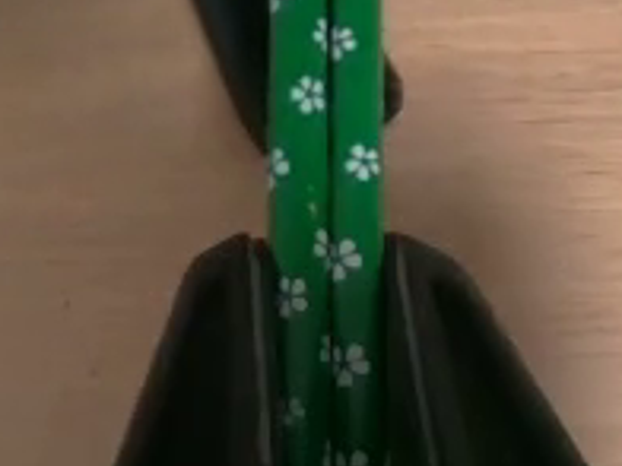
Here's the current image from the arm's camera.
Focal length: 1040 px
**Question:** What's the distance to point <188, 207> from the camera position, in inches? Round it. Write numbers in words.
**Answer:** Seven inches

**Question:** Is point <363, 340> or is point <477, 245> the farther one from the camera?
**Answer:** Point <477, 245>

**Question:** is point <163, 258> further away than 5 inches from cam
**Answer:** Yes

**Question:** How far off is point <433, 210> from whoever took this picture, in inches? Round it. Write numbers in words.
**Answer:** Seven inches

**Question:** Estimate the distance between the camera and point <290, 201>. Report lengths in inches. Round it. Write numbers in words.
**Answer:** Six inches

**Question:** How far off is point <287, 213> from whoever took this picture, in inches? Round it. Write numbers in words.
**Answer:** Six inches

